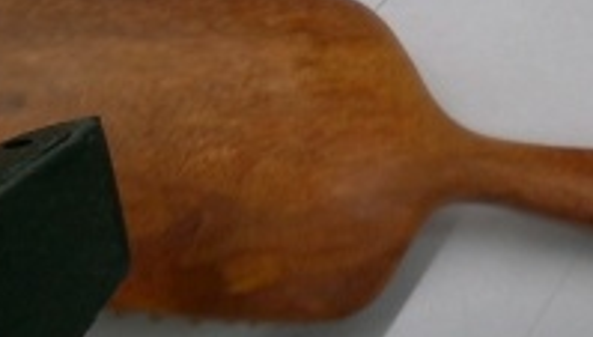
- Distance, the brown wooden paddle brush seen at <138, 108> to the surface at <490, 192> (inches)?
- Around 3.2in.
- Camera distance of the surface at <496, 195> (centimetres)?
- The camera is 15.2cm from the surface at <496, 195>.
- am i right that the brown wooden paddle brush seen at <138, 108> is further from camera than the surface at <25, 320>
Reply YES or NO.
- YES
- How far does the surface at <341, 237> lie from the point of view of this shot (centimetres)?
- 13.4cm.
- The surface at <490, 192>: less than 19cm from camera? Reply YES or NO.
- YES
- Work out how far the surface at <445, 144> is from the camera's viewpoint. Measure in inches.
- About 5.8in.
